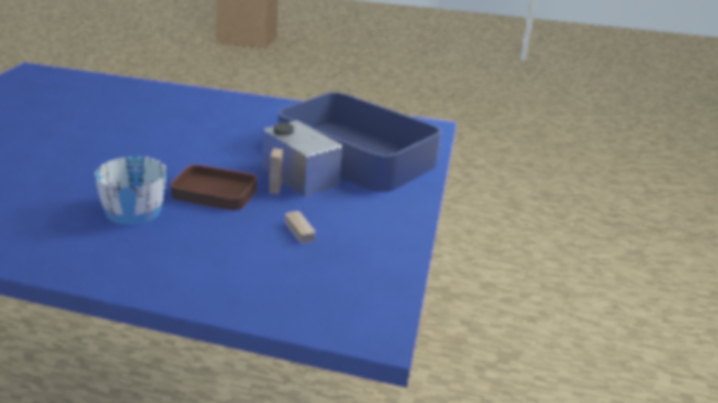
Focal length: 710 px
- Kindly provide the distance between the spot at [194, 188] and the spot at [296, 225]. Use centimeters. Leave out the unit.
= 21.0
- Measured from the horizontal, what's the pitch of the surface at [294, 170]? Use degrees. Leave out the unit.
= 90
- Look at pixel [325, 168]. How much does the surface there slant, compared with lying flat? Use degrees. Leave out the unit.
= 90
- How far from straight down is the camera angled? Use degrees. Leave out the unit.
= 61
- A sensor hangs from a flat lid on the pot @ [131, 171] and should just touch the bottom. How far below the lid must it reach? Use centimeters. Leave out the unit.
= 6.5
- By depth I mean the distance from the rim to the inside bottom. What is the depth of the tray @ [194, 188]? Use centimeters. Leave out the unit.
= 1.7
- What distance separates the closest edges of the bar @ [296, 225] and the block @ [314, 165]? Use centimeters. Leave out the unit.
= 7.6
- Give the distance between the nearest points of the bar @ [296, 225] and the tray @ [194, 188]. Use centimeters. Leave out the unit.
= 7.8
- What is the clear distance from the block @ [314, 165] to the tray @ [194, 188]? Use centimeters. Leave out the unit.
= 4.9
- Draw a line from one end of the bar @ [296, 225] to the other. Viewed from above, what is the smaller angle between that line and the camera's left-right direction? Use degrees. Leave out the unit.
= 63
